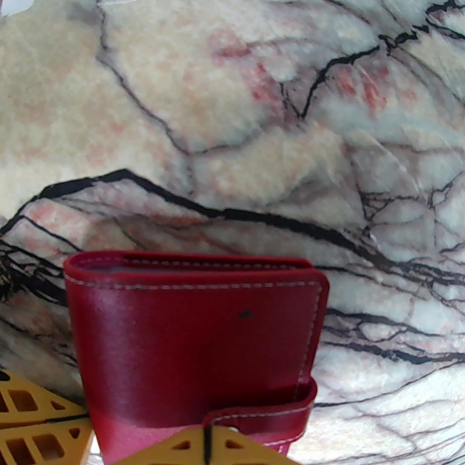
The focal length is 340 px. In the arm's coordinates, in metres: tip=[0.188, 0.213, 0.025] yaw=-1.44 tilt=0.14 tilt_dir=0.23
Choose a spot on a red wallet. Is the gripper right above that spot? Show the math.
Red wallet: pixel (181, 341)
Going straight down, the gripper lands at: (217, 405)
Offset right in the picture ≈ -0.010 m
Offset up in the picture ≈ 0.024 m
Picture right, in the arm's axes = (cos(yaw), sin(yaw)) = (cos(-1.44), sin(-1.44)) = (0.130, -0.991)
Picture up, in the arm's axes = (-sin(yaw), cos(yaw)) = (0.991, 0.130)
Move = offset right × picture right + offset up × picture up = -0.010 × (0.130, -0.991) + 0.024 × (0.991, 0.130) = (0.022, 0.013) m
New position = tip + move = (0.188, 0.213) + (0.022, 0.013) = (0.210, 0.226) m
Distance to move = √(0.022² + 0.013²) = 0.026 m
Lined up (within 0.02 m)? 0.026 ≥ 0.02, so no
